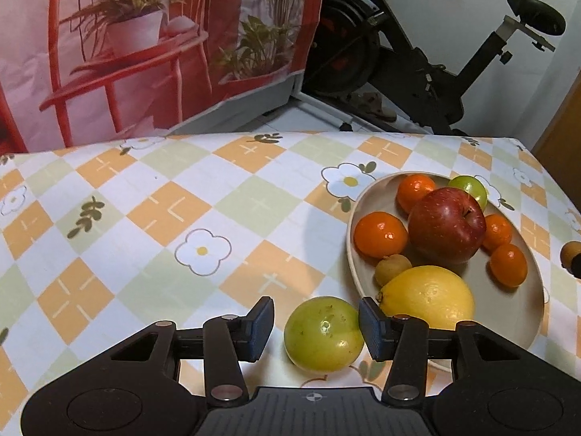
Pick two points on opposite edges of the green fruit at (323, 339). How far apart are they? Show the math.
Actual span ≈ 4.4 cm
Endpoints: (314, 297), (330, 373)
Span in the image = √((330 - 314)² + (373 - 297)²) = 78 px
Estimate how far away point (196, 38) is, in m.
0.612
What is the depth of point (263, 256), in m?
0.227
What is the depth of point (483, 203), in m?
0.255
